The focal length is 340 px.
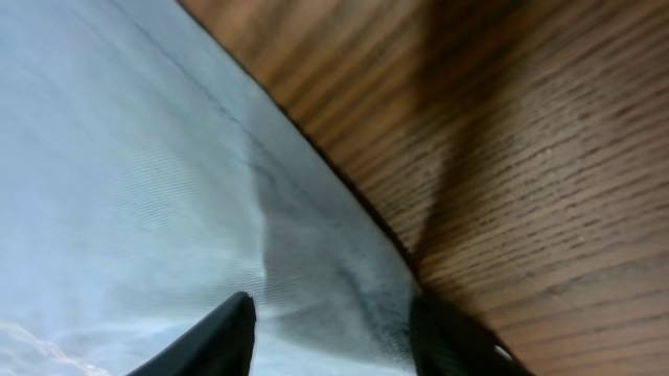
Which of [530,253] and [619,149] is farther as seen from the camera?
[530,253]

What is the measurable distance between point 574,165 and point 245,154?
7.2cm

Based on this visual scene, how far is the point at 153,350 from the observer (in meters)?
0.184

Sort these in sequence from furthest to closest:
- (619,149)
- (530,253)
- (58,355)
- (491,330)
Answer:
1. (58,355)
2. (491,330)
3. (530,253)
4. (619,149)

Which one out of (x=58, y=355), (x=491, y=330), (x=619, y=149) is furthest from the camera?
(x=58, y=355)

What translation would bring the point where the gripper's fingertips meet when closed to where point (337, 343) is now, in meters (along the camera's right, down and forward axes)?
(0.002, 0.022, 0.027)

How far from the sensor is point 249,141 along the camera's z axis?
0.265 ft

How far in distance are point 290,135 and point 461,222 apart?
47 mm

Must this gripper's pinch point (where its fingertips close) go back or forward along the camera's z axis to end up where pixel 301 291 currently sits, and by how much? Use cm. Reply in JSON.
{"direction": "forward", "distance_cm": 1.8}

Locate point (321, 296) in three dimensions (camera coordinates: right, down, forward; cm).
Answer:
(-0.3, 3.6, 11.2)

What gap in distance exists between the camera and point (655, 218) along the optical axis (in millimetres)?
71

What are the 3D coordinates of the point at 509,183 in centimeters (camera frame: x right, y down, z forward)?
(3.9, -0.1, 7.3)

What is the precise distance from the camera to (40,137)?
0.095 m

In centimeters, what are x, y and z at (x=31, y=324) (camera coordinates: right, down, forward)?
(-17.6, 8.1, 19.8)

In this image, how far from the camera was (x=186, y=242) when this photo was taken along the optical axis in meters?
0.113

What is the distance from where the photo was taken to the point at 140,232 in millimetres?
115

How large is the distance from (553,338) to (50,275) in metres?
0.201

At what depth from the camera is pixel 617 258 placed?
8.0 cm

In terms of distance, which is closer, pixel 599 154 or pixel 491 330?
pixel 599 154

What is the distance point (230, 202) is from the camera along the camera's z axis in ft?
0.314

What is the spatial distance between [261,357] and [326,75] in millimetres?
130

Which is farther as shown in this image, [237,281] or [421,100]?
[237,281]

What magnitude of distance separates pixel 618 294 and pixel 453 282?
4.1 cm

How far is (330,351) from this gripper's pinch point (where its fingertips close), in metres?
0.040

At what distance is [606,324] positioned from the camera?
9.5 centimetres

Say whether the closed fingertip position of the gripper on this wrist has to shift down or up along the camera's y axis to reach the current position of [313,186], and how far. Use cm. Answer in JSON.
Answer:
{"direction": "up", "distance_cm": 3.5}
